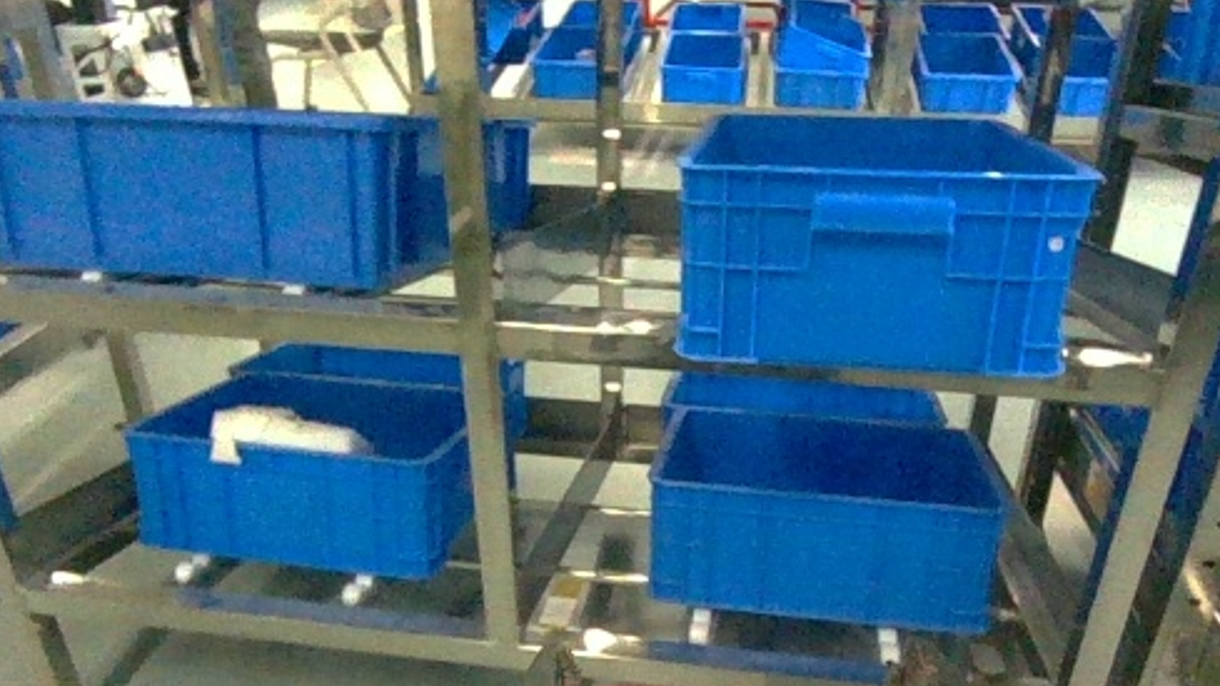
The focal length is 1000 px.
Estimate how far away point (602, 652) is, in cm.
118.9
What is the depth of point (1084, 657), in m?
1.07
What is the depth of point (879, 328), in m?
0.82
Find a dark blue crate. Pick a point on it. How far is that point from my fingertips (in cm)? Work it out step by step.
Where the fingertips would meet: pixel (734, 683), depth: about 10.1 cm
Dark blue crate: pixel (871, 243), depth: about 78.4 cm
Forward = object depth - fingertip depth = 78.4 - 10.1 = 68.3 cm
Right of the fingertips: about 16.8 cm
Down from the fingertips: about -19.1 cm
Total distance = sqrt(forward^2 + right^2 + down^2) = sqrt(68.3^2 + 16.8^2 + (-19.1)^2) = 72.9 cm
